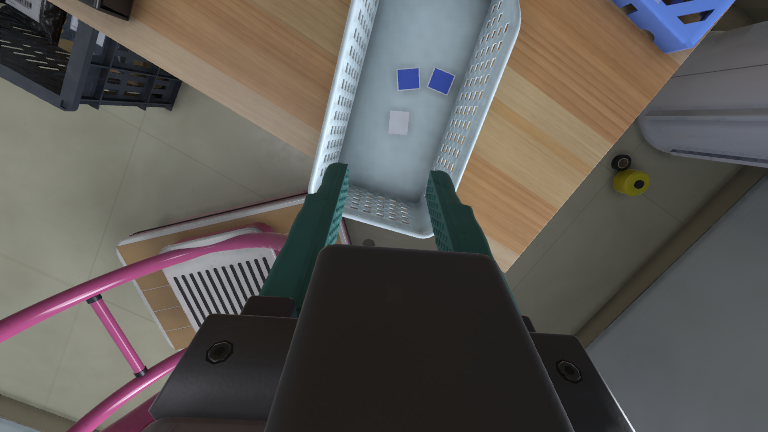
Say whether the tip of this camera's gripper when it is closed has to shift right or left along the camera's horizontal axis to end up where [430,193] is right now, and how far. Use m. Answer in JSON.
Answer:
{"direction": "right", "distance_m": 0.022}

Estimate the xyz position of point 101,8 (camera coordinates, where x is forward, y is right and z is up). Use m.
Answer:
(0.287, -0.276, 0.202)

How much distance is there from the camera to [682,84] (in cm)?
91.0

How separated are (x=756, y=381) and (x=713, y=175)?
0.732 m

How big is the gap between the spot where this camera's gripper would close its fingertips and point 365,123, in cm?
21.1

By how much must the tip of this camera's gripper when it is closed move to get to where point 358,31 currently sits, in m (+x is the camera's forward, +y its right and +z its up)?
(0.107, -0.026, 0.152)

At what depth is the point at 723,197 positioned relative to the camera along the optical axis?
1.135 metres

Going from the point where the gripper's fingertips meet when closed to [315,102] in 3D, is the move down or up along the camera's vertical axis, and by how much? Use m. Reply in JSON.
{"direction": "up", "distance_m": 0.114}

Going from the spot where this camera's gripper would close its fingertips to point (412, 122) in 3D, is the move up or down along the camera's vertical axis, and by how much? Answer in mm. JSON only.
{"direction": "up", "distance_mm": 93}

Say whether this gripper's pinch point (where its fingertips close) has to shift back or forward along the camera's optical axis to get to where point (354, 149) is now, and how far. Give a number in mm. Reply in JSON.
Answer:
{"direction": "forward", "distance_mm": 199}

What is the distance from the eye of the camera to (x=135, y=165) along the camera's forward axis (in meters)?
1.116

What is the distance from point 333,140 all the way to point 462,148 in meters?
0.135

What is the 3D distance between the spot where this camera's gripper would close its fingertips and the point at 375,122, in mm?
211

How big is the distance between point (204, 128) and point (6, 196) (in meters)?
0.860

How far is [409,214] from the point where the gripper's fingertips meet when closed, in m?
0.185

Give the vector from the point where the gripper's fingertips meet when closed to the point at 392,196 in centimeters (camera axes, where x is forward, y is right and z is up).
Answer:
(21.8, 0.9, 0.5)

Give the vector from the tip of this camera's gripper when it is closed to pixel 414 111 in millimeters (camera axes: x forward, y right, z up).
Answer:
(185, 34, 105)

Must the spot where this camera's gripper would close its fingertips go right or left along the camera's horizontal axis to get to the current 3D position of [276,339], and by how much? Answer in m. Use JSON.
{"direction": "left", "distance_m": 0.024}

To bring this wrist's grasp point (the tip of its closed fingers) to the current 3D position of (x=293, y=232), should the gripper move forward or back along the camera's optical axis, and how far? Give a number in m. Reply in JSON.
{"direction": "back", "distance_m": 0.063}

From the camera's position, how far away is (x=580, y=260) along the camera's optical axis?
125.7cm
